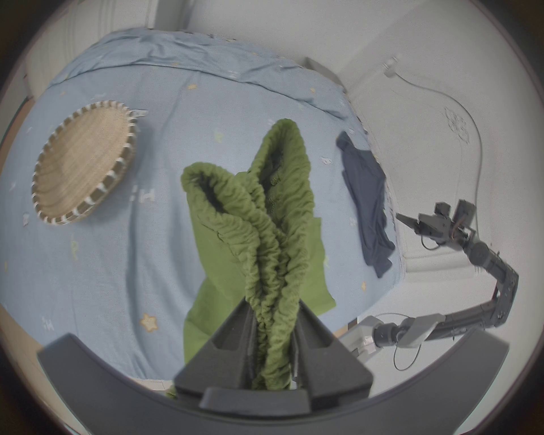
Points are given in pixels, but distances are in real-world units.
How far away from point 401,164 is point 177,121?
3.495 feet

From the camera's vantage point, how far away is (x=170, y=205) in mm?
252

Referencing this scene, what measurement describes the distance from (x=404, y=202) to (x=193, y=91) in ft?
3.58

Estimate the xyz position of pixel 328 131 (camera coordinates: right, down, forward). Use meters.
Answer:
(0.255, -0.389, 0.578)

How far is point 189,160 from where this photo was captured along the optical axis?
288 mm

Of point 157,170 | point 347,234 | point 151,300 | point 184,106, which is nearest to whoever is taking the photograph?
point 151,300

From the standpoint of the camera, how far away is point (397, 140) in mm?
654

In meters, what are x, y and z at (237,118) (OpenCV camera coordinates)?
(-0.100, -0.295, 0.377)

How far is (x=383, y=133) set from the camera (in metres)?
0.73

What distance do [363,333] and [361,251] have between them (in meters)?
0.30

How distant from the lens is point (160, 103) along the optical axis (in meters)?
0.28

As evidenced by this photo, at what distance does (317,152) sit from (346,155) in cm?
17.5

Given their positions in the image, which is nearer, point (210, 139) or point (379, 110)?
point (210, 139)

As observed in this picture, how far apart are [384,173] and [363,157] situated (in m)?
0.25

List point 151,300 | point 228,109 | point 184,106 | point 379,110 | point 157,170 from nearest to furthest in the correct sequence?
point 151,300 → point 157,170 → point 184,106 → point 228,109 → point 379,110

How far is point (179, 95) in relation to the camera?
306 millimetres

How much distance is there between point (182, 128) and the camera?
0.966ft

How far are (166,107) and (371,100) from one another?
1266mm

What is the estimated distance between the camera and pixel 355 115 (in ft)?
2.71

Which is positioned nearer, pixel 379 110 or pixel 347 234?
pixel 347 234

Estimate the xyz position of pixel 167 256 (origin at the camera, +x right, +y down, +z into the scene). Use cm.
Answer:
(-19.3, 7.1, 22.9)

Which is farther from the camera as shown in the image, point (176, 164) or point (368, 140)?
point (368, 140)

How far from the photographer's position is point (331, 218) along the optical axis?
0.44m
